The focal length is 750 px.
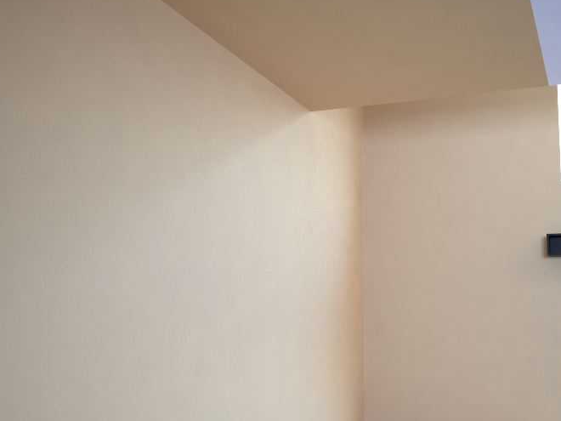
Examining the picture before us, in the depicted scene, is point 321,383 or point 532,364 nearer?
point 321,383

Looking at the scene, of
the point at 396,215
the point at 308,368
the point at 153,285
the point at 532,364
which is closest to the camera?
the point at 153,285

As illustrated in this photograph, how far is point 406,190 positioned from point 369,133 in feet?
2.62

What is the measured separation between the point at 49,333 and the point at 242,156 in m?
2.41

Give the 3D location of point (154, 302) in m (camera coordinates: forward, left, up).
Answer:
(4.39, 0.74, -0.54)

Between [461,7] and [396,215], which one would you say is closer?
[461,7]

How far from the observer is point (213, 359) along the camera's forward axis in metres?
5.02

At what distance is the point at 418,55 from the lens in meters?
5.54

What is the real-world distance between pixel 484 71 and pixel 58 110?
3478mm

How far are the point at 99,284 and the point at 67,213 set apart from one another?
1.42 feet

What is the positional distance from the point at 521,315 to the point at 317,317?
2.22m

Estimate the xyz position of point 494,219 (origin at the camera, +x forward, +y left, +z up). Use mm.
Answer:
(7845, -2230, -90)

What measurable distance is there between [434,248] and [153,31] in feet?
14.8

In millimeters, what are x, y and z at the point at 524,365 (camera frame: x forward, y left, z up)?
(7523, -2447, -1555)

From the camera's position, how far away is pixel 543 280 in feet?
24.8

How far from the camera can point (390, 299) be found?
8.15 m

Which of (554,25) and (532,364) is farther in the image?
(532,364)

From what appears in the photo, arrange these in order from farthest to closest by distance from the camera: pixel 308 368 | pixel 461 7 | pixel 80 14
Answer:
1. pixel 308 368
2. pixel 461 7
3. pixel 80 14

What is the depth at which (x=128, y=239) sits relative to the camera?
13.7 feet

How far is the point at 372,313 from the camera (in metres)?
8.21

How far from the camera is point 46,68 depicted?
11.9 ft

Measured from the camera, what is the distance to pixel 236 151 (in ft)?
18.1

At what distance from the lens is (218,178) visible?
5.23m
